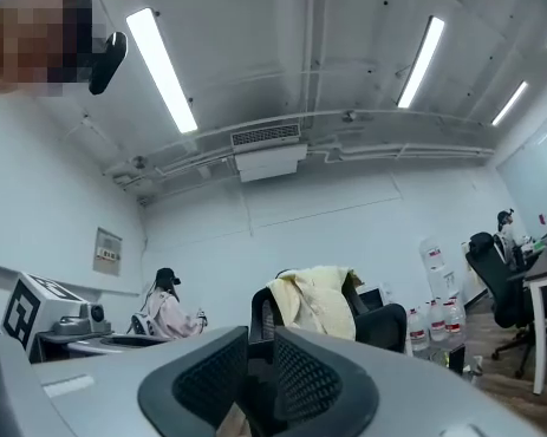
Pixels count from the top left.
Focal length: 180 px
1. Say the depth of pixel 388,228. Answer in m.
The distance from the camera to pixel 388,228 comes out to 2.62 m.
2. Pixel 277,282 or pixel 242,151: which one is farther away from the camera?
In terms of distance to the camera, between pixel 277,282 and pixel 242,151 the larger belongs to pixel 242,151.
3. camera to pixel 109,194 distance pls
Answer in m.
Measured from the camera, pixel 109,194 is 1.99 m away.
4. Compute the norm of the vector from pixel 277,282 to pixel 109,194. Answer in m.
Measured point to point, pixel 277,282 and pixel 109,194 are 2.87 m apart.
5. In this picture, how far from the camera is pixel 161,252? Answer in m.
The estimated depth of pixel 161,252 from the camera is 2.48 m.
6. What distance separates pixel 193,281 from the camera? Answer in m.
In camera coordinates, pixel 193,281 has a depth of 2.29 m.
7. Estimate the distance from the camera to pixel 306,147. Answer in m.
The range from the camera to pixel 306,147 is 2.41 m.
8. What is the distance between pixel 193,281 and pixel 242,151, measured point to point? Answer in m.
The segment joining pixel 193,281 and pixel 242,151 has a length of 1.93 m.
